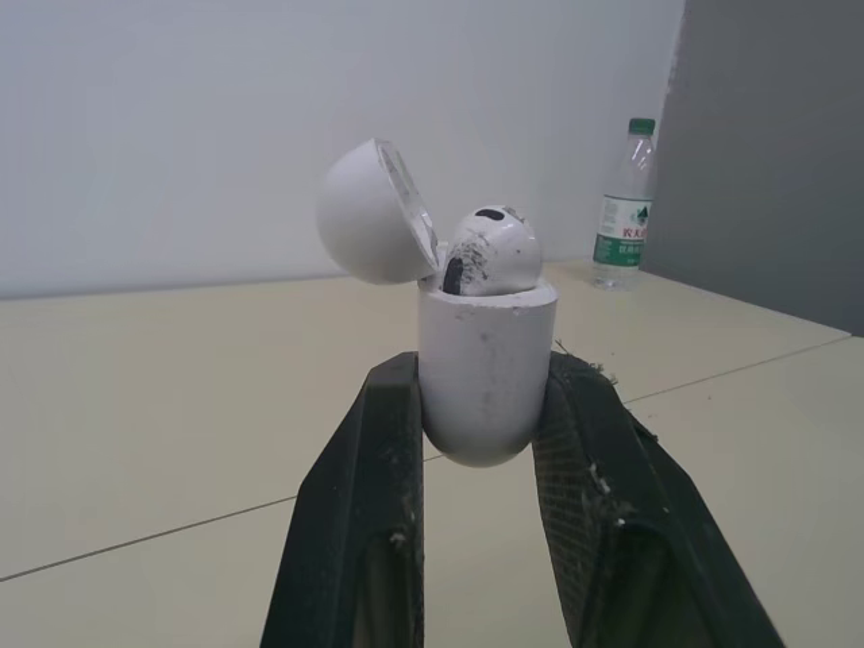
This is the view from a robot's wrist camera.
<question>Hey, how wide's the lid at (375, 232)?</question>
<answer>1.5cm.</answer>
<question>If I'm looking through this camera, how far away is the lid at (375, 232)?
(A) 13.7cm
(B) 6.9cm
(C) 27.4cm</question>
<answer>(B) 6.9cm</answer>
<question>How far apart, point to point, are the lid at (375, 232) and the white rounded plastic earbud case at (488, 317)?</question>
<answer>1.9cm.</answer>
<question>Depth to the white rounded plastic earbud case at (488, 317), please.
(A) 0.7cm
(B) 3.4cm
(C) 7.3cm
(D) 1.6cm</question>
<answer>(C) 7.3cm</answer>
